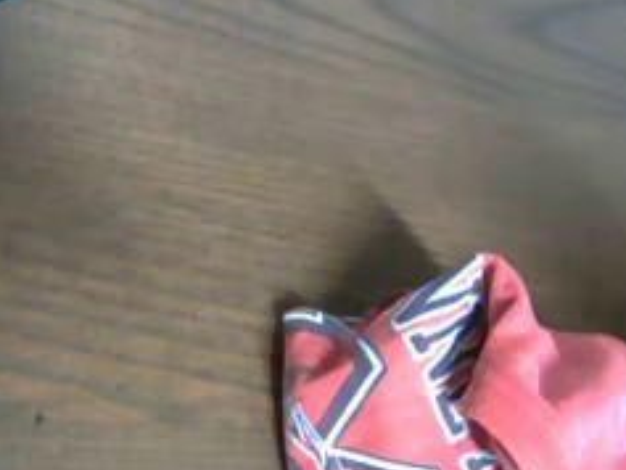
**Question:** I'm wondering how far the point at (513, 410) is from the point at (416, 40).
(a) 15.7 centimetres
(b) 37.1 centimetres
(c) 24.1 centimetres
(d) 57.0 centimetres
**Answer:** (c)

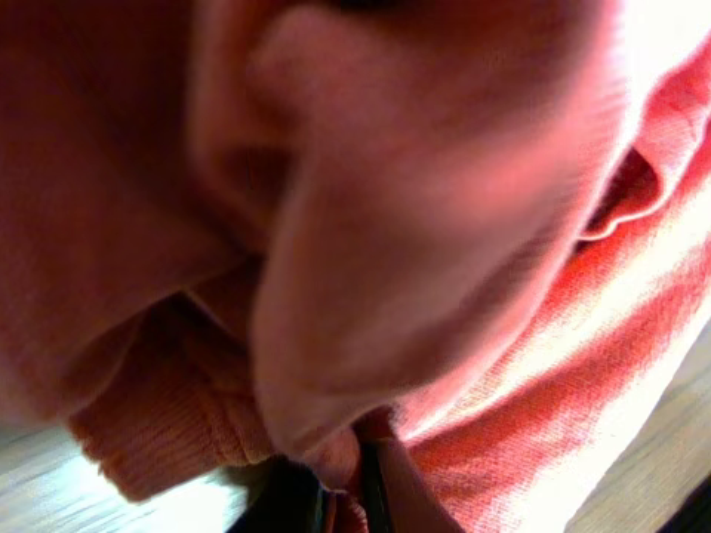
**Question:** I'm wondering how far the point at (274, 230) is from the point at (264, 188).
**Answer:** 0.7 centimetres

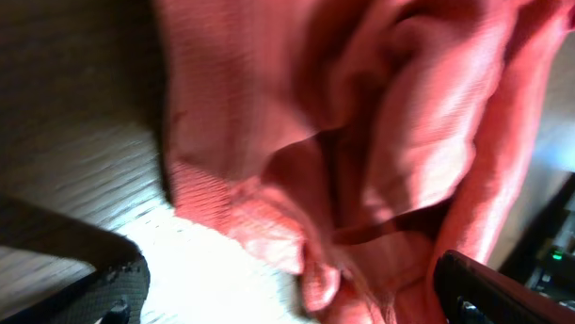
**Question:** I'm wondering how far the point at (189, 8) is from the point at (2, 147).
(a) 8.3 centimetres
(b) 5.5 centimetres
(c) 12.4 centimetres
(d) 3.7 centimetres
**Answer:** (b)

